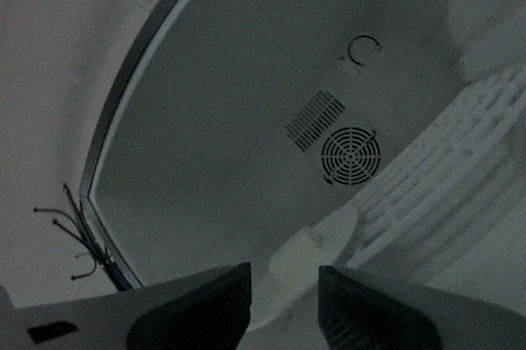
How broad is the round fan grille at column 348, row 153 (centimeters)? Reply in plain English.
8.8 cm wide.

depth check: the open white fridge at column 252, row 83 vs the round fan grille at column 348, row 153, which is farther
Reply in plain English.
My answer is the round fan grille.

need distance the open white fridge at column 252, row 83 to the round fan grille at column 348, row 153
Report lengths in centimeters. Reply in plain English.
Around 16.4 cm.

